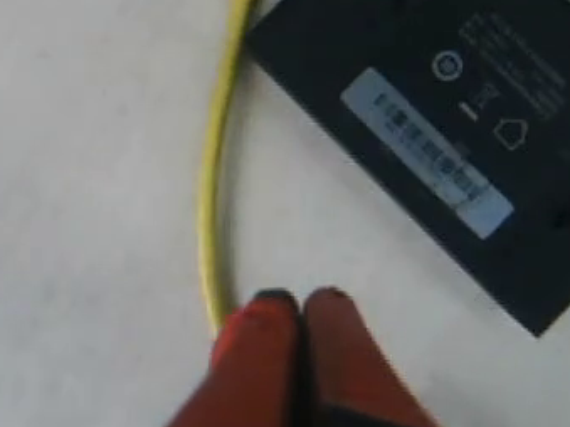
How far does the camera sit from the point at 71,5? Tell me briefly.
Maybe 18.2 centimetres.
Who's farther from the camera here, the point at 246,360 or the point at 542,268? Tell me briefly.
The point at 542,268, I'd say.
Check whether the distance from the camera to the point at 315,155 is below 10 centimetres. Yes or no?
No.
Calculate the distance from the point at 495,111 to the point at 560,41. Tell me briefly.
About 1.9 centimetres apart.
